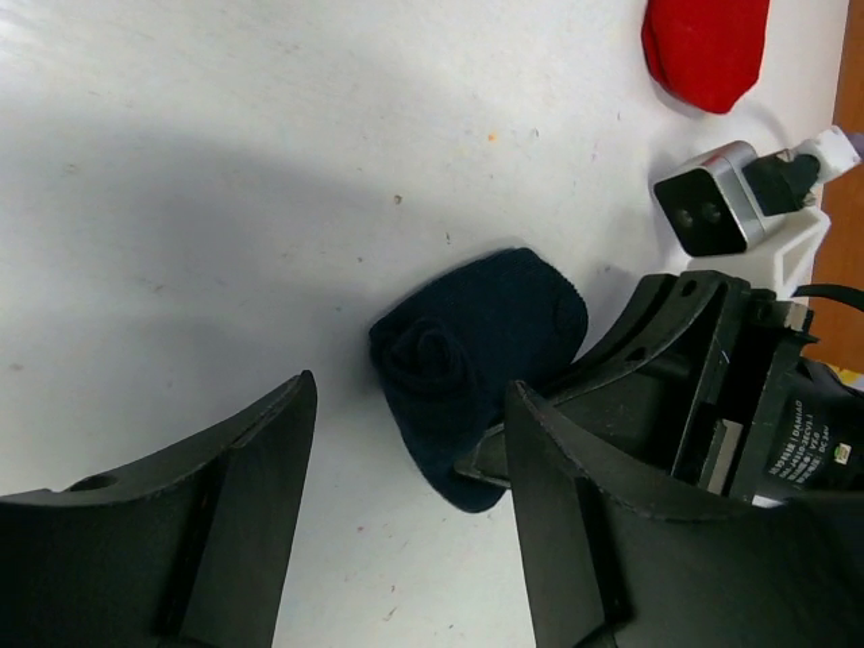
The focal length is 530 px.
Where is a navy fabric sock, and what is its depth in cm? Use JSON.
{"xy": [502, 320], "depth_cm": 20.4}
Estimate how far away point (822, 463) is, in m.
0.197
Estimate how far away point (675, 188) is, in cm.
23.0
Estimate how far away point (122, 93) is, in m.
0.120
